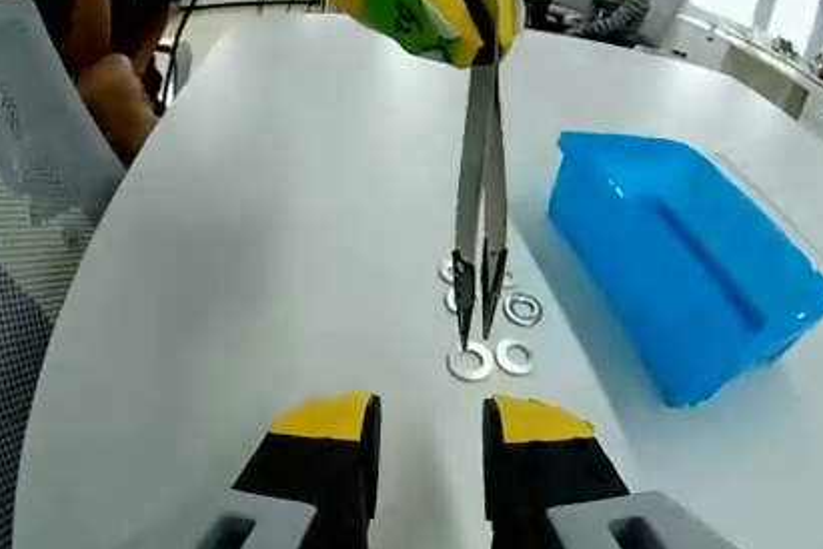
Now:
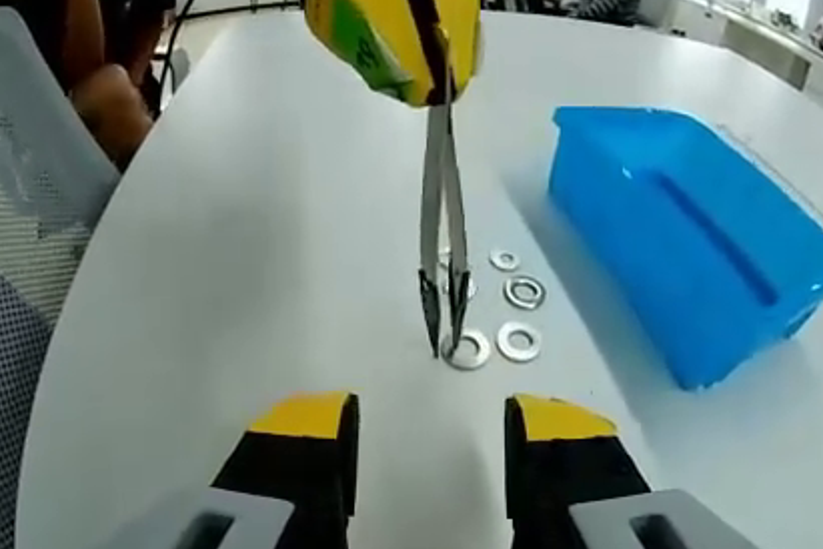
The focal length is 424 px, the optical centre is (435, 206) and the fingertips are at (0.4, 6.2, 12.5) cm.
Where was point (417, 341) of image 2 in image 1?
[423, 348]
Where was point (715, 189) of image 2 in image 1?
[710, 216]
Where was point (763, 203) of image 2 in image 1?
[756, 231]
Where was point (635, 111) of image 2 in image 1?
[636, 138]
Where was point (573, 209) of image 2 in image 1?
[572, 231]
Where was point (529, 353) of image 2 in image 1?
[526, 368]
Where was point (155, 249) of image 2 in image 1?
[158, 246]
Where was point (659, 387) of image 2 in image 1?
[648, 404]
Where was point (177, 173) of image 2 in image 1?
[183, 167]
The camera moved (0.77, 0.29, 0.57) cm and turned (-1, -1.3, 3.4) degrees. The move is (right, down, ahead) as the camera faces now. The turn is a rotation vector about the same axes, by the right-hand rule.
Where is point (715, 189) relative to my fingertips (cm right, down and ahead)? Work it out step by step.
Match in image 1: (710, 216)
Lens distortion: too large to triangulate
Estimated depth: about 23.7 cm
Right of the camera: about 18.7 cm
Down from the camera: about -1.1 cm
Offset = (right, down, depth) - fingertips = (18.7, -1.1, 23.7) - (0.4, 6.2, 12.5) = (18.3, -7.3, 11.2) cm
Between the fingers? no
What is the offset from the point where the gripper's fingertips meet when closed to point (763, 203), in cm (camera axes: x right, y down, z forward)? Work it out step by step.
Match in image 1: (756, 231)
Lens distortion: too large to triangulate
Estimated depth: about 19.9 cm
Right of the camera: about 19.8 cm
Down from the camera: about -0.2 cm
Offset = (right, down, depth) - fingertips = (19.8, -0.2, 19.9) - (0.4, 6.2, 12.5) = (19.4, -6.4, 7.4) cm
Between the fingers? no
